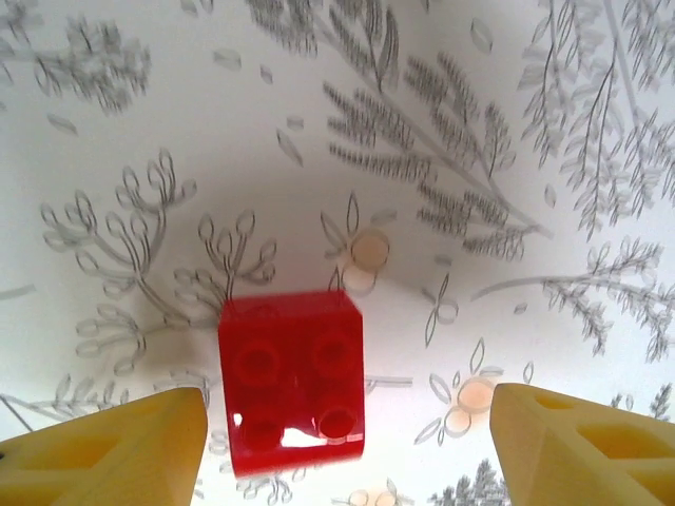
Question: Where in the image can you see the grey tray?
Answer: I can't find the grey tray in this picture.

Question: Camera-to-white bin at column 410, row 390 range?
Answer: I can't find the white bin in this picture.

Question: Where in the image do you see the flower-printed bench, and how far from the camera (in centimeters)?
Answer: column 527, row 158, 11.3 centimeters

